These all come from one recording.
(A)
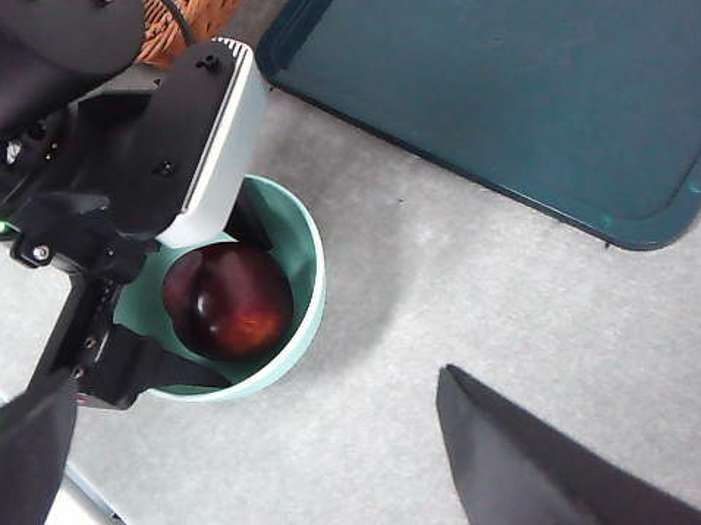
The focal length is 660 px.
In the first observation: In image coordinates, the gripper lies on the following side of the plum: right.
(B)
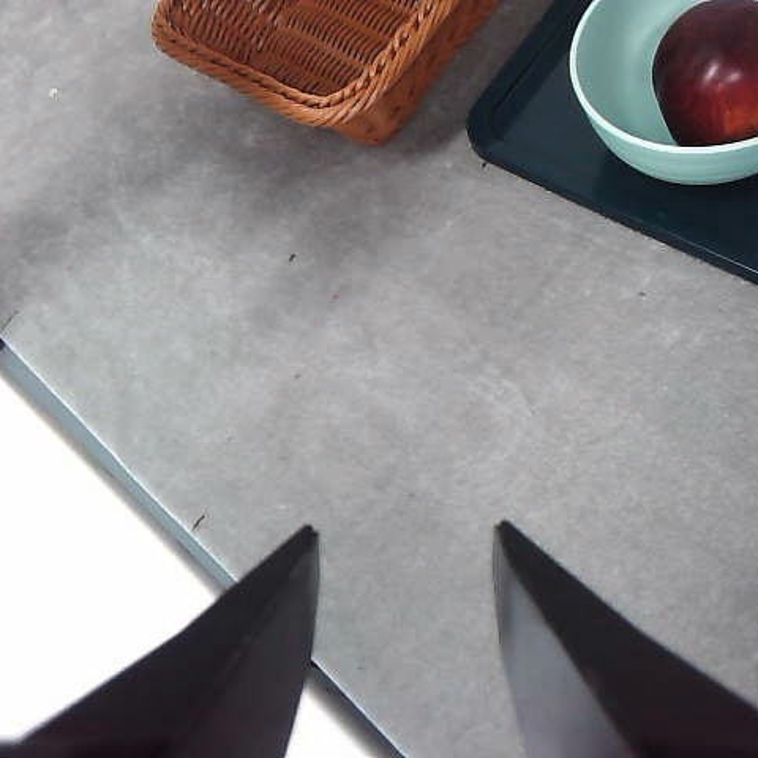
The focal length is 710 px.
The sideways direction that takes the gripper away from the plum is left.
